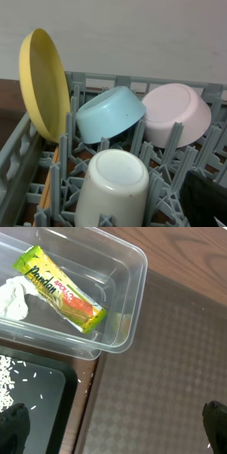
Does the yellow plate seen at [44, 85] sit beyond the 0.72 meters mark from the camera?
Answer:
no
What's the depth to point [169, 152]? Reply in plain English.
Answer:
Estimated at 0.342 meters.
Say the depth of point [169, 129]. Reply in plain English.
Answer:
About 0.333 meters.
